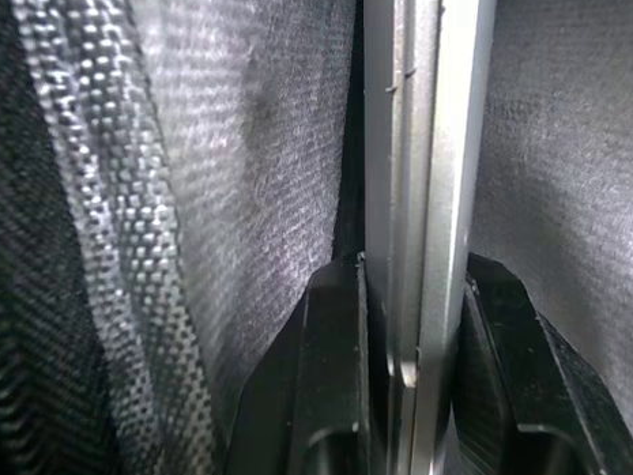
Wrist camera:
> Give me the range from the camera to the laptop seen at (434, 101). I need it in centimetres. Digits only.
6.2
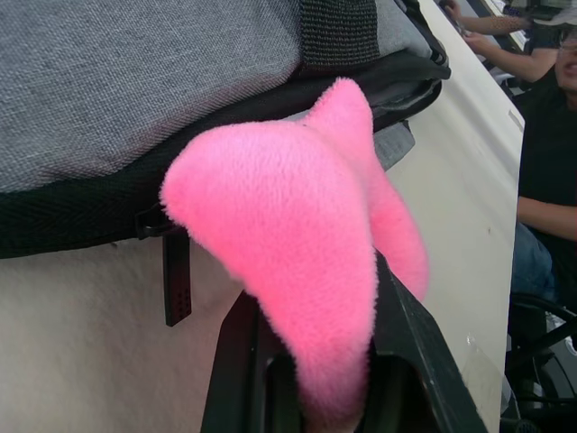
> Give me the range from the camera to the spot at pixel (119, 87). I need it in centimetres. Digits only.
9.0
